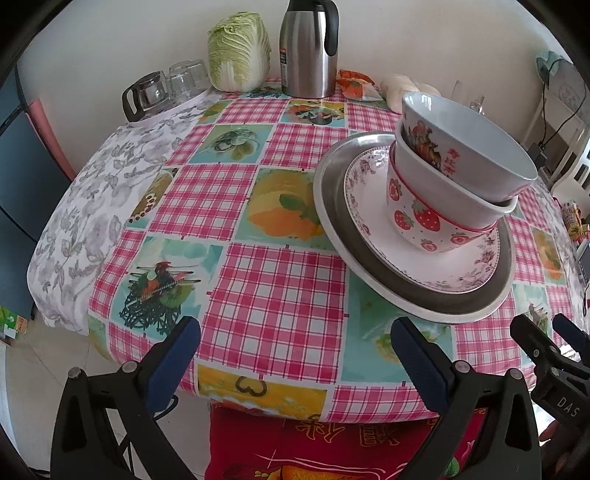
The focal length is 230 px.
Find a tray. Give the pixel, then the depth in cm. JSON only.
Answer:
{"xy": [177, 106], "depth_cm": 40.1}

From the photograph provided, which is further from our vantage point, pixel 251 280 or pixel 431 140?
pixel 251 280

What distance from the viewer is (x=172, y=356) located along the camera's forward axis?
2.98 inches

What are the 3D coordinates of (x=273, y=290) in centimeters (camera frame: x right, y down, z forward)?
(-1.9, 3.4, 20.4)

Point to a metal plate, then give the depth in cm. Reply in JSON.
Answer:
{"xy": [368, 258], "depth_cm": 15.8}

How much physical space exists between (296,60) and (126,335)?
1.767ft

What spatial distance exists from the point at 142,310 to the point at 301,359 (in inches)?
6.53

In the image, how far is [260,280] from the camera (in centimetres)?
21.0

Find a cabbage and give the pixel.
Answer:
[238, 55]

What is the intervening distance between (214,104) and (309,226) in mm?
410

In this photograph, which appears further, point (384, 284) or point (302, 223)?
point (302, 223)

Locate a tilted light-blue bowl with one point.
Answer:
(475, 136)

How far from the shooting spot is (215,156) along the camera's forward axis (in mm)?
306

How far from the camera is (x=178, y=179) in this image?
286mm

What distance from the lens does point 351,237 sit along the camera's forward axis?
0.166 m

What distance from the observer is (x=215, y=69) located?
14.12 inches

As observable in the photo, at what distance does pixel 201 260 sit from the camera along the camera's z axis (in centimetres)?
22.2

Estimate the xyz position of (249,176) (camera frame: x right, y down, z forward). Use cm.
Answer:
(-5.8, -10.1, 28.0)

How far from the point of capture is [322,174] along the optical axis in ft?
0.638

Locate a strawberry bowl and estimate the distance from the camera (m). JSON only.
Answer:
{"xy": [416, 218], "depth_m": 0.147}

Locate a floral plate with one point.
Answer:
(387,254)

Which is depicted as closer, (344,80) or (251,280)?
(251,280)

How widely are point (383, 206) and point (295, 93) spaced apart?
37.0 cm
